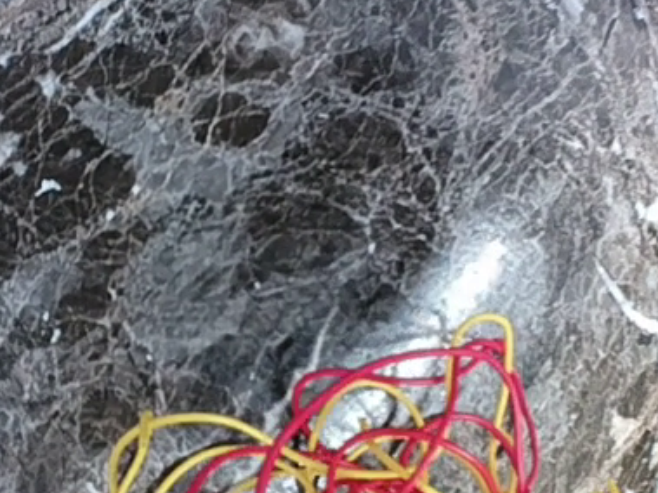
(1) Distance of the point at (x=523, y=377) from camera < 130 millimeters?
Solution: No.
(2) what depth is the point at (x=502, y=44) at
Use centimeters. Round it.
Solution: 18
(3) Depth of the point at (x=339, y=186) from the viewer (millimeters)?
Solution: 155
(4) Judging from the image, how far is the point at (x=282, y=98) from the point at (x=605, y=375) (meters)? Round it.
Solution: 0.14
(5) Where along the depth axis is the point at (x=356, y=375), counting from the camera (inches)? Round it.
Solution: 6
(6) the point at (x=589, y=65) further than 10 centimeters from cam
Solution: Yes.
